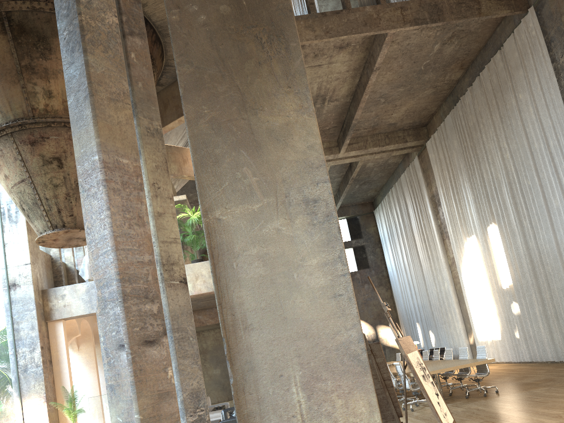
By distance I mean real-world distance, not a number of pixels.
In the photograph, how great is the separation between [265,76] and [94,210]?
76.3 inches

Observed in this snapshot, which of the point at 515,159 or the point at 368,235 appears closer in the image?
the point at 515,159

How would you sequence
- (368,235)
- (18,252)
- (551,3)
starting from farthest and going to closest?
1. (368,235)
2. (551,3)
3. (18,252)

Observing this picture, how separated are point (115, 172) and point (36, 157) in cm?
348

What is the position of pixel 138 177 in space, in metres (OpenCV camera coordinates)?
(-0.99, -0.23, 3.56)

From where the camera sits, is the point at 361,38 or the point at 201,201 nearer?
the point at 201,201

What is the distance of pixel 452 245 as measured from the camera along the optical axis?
18.9 meters

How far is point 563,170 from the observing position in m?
12.3

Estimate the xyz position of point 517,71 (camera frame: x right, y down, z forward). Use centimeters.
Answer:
(617, -361, 1376)

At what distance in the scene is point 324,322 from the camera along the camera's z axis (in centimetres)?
389

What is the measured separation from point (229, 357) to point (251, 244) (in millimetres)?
916

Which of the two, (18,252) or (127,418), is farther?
(18,252)

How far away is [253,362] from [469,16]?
12022 millimetres

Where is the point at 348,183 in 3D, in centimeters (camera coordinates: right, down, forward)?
(307, -126, 2344)

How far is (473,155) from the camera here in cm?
1656

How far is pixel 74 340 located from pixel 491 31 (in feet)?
46.1

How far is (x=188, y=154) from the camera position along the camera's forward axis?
435 inches

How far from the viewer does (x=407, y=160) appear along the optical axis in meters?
22.9

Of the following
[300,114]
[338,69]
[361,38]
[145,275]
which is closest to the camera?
[145,275]

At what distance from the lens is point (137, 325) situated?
3.13 meters

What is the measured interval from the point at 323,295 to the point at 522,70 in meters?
12.0

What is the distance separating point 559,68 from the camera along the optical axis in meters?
12.4

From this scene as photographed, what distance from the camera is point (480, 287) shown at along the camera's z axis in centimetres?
1707
